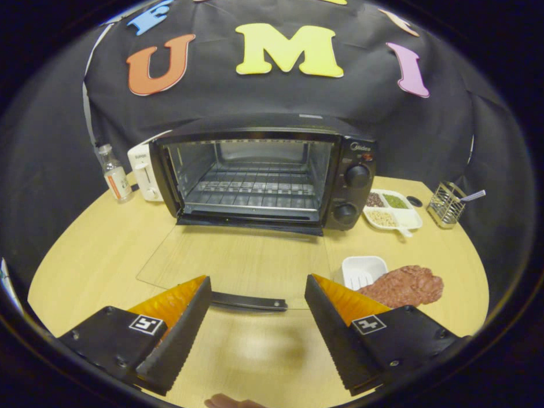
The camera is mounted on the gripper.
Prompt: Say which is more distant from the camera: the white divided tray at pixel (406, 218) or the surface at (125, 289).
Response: The more distant is the white divided tray at pixel (406, 218).

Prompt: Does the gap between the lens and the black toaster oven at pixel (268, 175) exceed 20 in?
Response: no

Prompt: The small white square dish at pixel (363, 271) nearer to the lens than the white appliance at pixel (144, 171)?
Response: yes

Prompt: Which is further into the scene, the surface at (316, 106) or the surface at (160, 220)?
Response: The surface at (316, 106) sits farther back.

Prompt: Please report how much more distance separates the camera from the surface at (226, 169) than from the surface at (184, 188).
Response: By about 5.5 in.

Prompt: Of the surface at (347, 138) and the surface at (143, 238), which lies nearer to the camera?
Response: Should be the surface at (347, 138).

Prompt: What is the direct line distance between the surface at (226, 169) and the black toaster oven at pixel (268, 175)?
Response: roughly 4.3 in

